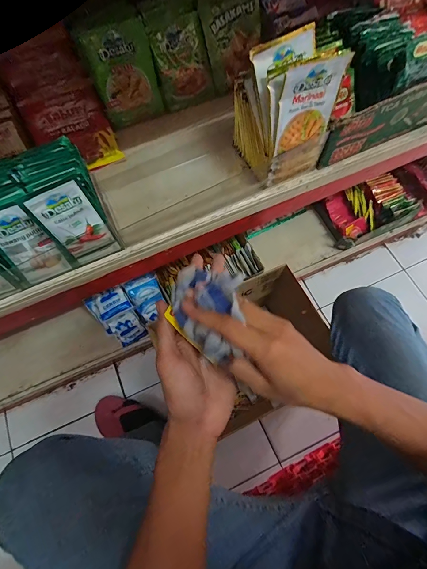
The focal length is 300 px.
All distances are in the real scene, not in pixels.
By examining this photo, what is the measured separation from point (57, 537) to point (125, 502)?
6.7 centimetres

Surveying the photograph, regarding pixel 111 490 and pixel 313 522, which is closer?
pixel 111 490

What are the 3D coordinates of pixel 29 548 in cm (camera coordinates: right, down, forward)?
(-17.7, 25.4, 29.0)

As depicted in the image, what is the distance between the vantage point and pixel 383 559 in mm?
327

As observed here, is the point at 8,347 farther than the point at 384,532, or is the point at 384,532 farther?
the point at 8,347

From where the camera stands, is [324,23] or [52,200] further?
[324,23]

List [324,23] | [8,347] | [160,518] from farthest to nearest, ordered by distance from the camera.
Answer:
1. [8,347]
2. [324,23]
3. [160,518]

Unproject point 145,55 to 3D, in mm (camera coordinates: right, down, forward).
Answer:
(-99, -333, 438)

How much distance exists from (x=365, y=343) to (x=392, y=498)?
214mm

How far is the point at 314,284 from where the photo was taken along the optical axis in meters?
1.045

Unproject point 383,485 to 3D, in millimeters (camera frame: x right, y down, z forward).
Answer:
(213, 251, 377)

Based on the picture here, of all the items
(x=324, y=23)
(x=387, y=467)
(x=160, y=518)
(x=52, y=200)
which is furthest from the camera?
(x=324, y=23)

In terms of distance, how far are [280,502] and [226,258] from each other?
52.7 centimetres

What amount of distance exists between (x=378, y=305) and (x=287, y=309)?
21.2cm

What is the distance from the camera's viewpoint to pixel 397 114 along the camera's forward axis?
0.419m

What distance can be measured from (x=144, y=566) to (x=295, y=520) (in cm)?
21.2

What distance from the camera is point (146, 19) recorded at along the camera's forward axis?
0.453m

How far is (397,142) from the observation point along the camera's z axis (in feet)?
1.555

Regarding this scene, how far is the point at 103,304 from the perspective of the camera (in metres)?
0.734

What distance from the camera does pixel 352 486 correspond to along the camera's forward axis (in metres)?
0.394

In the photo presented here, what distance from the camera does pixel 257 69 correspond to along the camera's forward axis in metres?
0.331

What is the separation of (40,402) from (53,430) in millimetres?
87

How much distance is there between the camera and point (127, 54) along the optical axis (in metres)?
0.425
